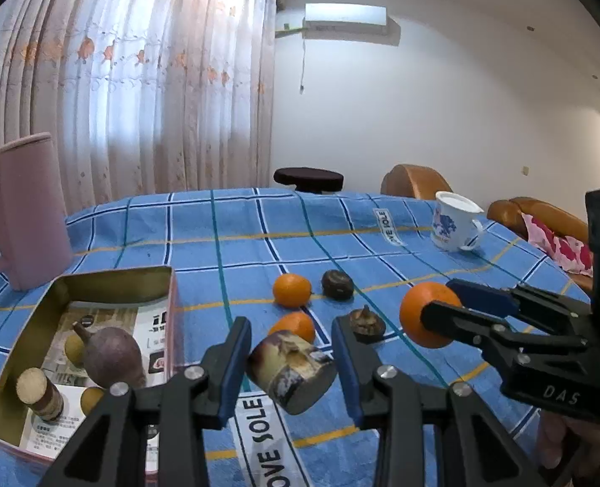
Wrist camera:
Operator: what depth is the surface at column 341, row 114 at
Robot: 232.2 cm
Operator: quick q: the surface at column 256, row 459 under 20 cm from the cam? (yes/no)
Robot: yes
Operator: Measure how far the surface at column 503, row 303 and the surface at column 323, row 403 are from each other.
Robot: 14.8 cm
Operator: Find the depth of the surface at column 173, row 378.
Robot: 6.8 cm
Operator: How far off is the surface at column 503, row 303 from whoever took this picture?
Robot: 13.3 cm
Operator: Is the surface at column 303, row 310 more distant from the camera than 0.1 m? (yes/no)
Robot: yes
